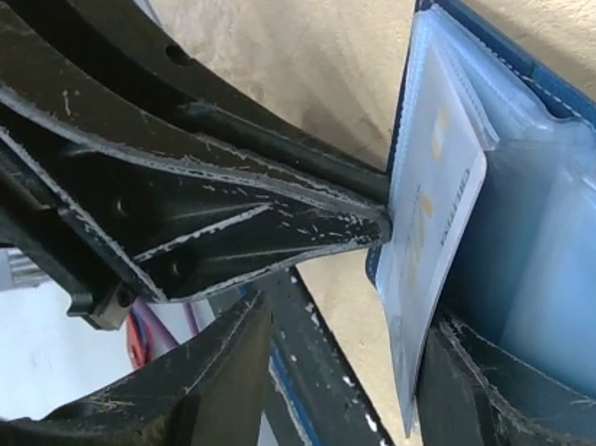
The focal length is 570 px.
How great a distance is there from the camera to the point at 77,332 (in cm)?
277.3

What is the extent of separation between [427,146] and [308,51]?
11.4 cm

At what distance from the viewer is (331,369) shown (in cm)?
25.2

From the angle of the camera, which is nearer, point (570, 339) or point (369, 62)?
point (570, 339)

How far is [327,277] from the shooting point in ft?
0.803

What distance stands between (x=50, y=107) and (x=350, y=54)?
10.1cm

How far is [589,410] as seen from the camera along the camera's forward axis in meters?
0.069

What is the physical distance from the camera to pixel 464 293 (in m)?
0.125

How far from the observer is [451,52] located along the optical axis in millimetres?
122

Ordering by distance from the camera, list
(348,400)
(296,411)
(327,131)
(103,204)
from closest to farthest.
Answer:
1. (103,204)
2. (327,131)
3. (348,400)
4. (296,411)

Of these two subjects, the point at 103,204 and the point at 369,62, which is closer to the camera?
the point at 103,204

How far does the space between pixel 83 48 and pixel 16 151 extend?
0.136ft

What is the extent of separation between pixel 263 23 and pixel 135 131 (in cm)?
13.3

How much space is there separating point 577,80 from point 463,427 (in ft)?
0.255

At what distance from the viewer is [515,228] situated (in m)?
0.108

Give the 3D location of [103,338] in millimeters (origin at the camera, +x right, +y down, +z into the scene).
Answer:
(-921, 550, 2773)

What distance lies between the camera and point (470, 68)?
11.5 centimetres

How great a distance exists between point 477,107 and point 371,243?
0.221ft

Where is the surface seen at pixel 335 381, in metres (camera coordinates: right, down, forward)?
(0.017, 0.070, 0.250)

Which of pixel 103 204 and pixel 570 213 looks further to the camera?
pixel 103 204

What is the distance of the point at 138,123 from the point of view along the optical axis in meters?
0.150

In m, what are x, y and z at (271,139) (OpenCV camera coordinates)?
(-0.008, -0.025, 0.175)

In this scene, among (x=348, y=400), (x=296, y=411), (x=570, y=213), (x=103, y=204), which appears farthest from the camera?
(x=296, y=411)
